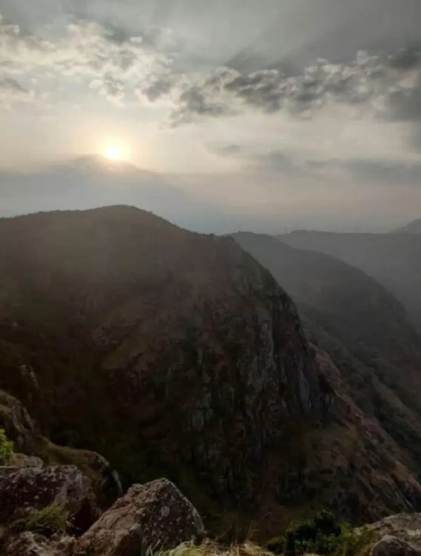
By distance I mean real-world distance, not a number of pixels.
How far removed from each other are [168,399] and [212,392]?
6.31 meters

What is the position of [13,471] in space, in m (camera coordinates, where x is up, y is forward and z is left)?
(-3.04, 6.99, 3.08)

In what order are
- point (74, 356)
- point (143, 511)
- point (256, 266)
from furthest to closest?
point (256, 266) → point (74, 356) → point (143, 511)

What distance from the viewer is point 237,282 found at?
2567 inches

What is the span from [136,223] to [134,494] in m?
64.1

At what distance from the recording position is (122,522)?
5.71 metres

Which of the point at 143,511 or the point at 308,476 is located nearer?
the point at 143,511

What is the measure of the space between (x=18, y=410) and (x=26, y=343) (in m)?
20.7

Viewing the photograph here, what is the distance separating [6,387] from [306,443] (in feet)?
144

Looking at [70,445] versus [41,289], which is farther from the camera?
[41,289]

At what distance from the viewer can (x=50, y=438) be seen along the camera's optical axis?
3930cm

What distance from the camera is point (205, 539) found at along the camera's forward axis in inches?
231

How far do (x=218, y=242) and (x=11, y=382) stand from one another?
3910cm

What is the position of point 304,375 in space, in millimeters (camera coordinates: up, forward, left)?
(-15610, 70814, -14960)

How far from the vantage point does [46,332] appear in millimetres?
48586

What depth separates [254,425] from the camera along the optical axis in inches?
2321

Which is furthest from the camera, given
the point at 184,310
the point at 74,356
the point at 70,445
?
the point at 184,310

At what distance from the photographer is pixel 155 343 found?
5435 cm

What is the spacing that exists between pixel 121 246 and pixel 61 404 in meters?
25.6

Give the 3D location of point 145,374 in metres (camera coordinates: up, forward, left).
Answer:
(-11.36, 52.05, 7.62)

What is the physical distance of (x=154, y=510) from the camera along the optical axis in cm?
594

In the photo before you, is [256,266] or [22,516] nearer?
[22,516]

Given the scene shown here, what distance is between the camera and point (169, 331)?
55683 millimetres
